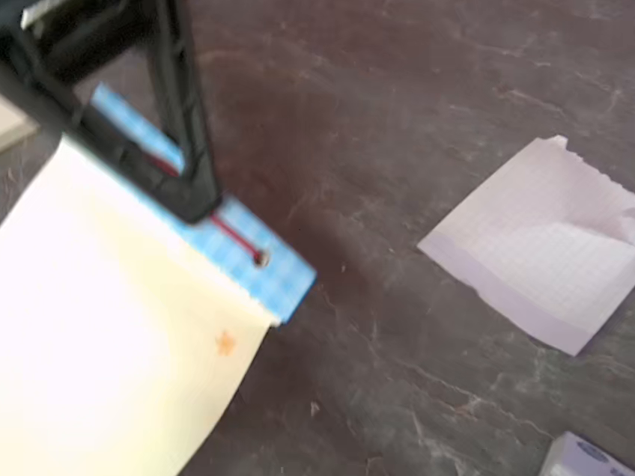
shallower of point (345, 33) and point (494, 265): point (494, 265)
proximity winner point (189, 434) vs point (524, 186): point (189, 434)
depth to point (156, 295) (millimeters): 157
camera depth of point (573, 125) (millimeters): 387
